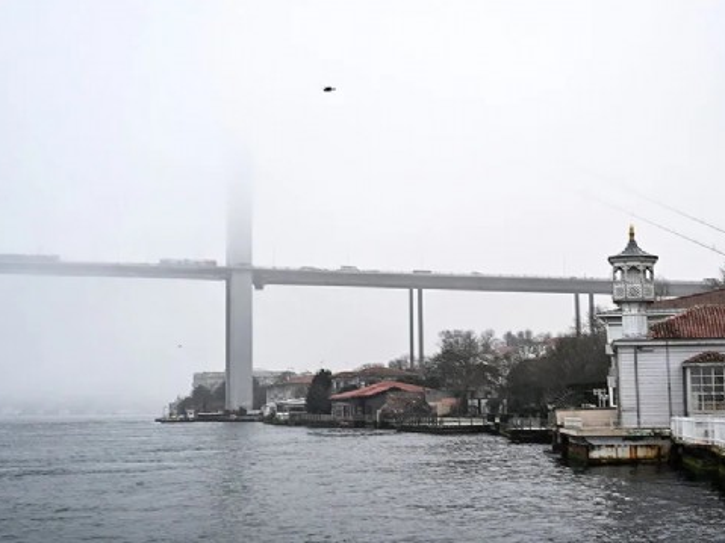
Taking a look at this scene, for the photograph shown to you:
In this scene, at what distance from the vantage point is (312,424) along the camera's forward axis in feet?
258

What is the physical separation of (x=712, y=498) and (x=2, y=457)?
2796cm

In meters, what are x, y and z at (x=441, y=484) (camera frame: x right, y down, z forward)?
(1.73, 4.70, 21.28)

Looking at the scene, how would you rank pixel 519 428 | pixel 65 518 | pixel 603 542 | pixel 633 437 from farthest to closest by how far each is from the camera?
pixel 519 428 → pixel 633 437 → pixel 65 518 → pixel 603 542

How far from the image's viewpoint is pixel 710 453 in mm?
19283

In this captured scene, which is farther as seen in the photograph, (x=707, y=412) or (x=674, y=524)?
(x=707, y=412)

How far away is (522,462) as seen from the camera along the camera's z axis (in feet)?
90.1

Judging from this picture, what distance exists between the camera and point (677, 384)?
23958 millimetres

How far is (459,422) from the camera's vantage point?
191 ft

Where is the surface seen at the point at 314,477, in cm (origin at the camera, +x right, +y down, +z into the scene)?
(-121, 518, 2441)

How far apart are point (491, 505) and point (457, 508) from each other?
0.67 metres

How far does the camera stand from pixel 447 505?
17.2 meters

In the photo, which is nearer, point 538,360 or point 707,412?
point 707,412

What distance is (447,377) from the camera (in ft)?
257

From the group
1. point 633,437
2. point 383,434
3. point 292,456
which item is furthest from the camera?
point 383,434

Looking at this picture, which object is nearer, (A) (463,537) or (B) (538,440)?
(A) (463,537)

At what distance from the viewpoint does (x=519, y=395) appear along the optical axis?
201 ft

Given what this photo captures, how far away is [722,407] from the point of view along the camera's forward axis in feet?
77.7

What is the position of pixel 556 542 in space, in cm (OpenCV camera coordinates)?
(260, 364, 1291)

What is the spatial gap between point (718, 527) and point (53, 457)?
2780 cm

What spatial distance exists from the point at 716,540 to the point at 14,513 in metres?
12.5

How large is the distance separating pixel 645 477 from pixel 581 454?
3.66 m

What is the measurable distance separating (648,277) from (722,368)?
3447 millimetres
